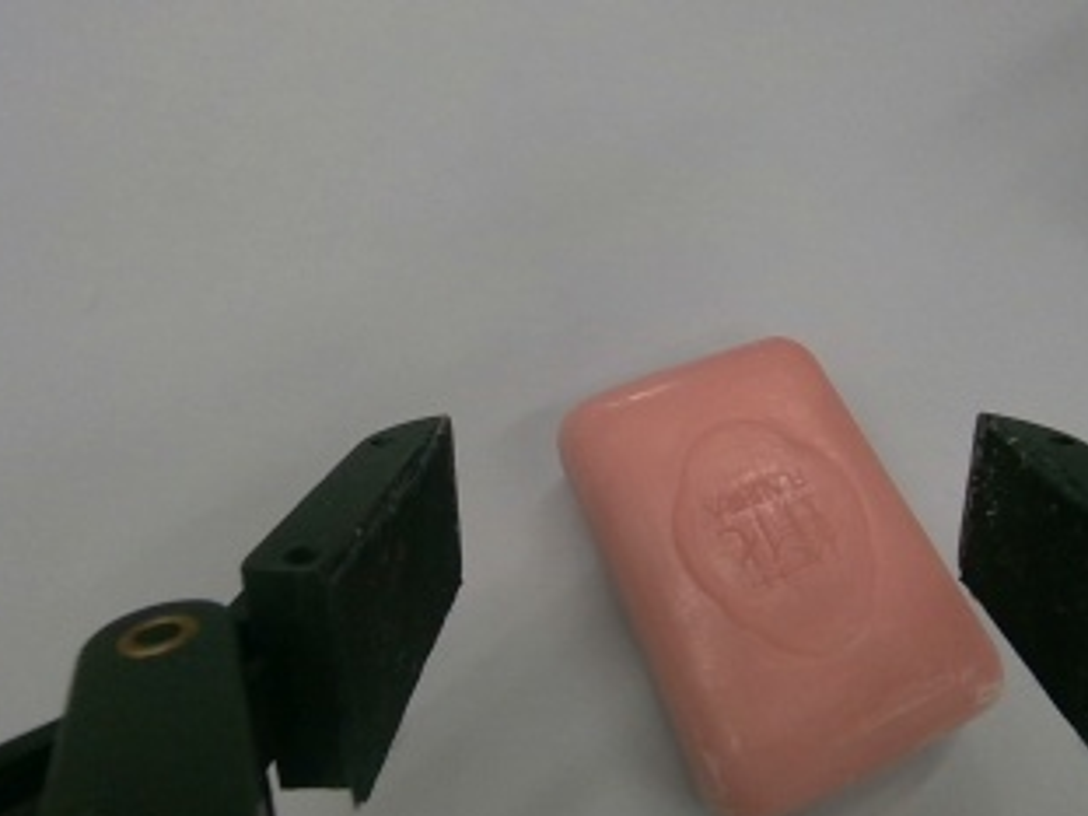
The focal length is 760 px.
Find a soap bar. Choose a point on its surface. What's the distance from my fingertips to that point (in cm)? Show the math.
Where the fingertips would meet: at (698, 471), depth ≈ 11.4 cm
Soap bar: at (816, 646), depth ≈ 11.8 cm
Ahead = object depth − fingertip depth = 11.8 − 11.4 = 0.4 cm
Right of the fingertips ≈ 1.9 cm
Down from the fingertips ≈ 2.7 cm
Total distance = √(ahead² + right² + down²) = √(0.4² + 1.9² + 2.7²) = 3.3 cm
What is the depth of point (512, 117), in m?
0.213
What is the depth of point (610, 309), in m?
0.182
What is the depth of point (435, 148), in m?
0.206
